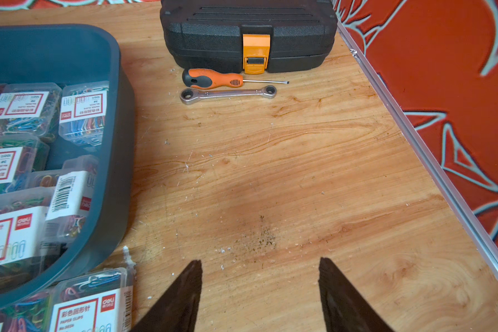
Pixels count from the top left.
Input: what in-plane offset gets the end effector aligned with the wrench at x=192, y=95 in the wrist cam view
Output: left 10.2 centimeters, up 4.9 centimeters
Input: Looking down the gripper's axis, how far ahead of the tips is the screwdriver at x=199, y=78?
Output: 21.8 centimeters
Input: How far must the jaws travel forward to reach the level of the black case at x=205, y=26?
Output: 21.8 centimeters
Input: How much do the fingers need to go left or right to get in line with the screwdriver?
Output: left 8.9 centimeters
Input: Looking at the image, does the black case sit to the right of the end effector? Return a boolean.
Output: false
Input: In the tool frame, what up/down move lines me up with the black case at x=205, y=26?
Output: up 12.7 centimeters
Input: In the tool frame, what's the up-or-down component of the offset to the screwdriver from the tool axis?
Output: up 7.0 centimeters
